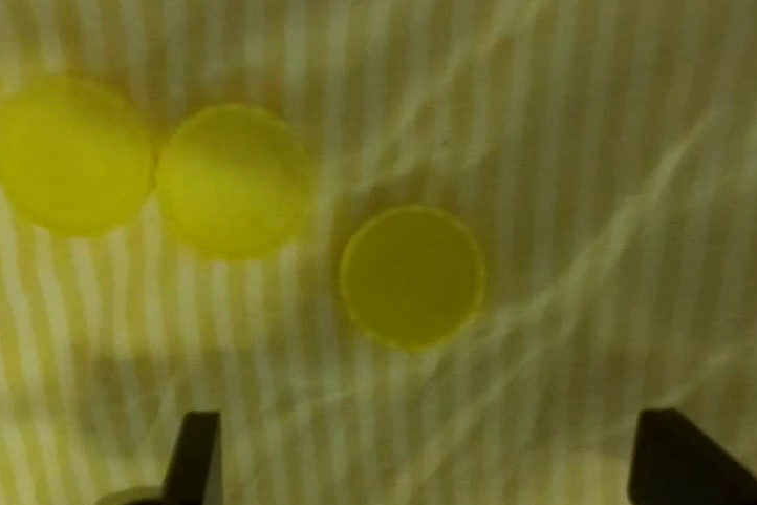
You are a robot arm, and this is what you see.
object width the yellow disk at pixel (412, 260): 3.2 centimeters
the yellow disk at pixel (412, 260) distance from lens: 16.8 centimeters
